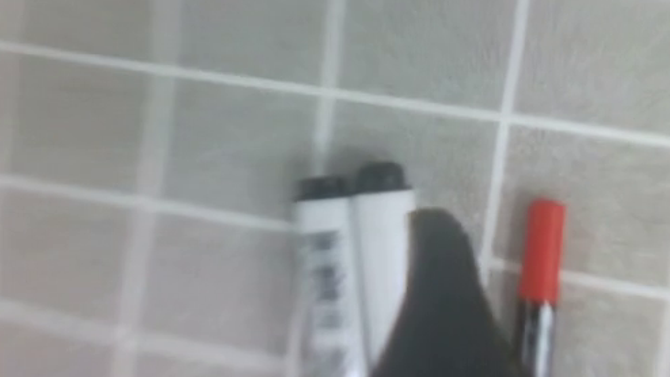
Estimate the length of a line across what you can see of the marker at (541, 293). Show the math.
Physical size ≈ 1.0 cm
Endpoints: (518, 291), (557, 295)
Apparent size = √((557 − 518)² + (295 − 291)²) = 39 px
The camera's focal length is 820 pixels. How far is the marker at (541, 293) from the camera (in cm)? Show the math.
Distance from the camera = focal length × physical size ÷ apparent size = 820 × 1.0 ÷ 39 = 21.0 cm
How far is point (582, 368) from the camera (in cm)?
22.7
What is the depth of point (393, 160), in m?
0.235
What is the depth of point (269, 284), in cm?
24.2
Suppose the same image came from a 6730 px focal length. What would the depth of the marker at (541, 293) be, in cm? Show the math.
Distance from the camera = focal length × physical size ÷ apparent size = 6730 × 1.0 ÷ 39 = 172.6 cm
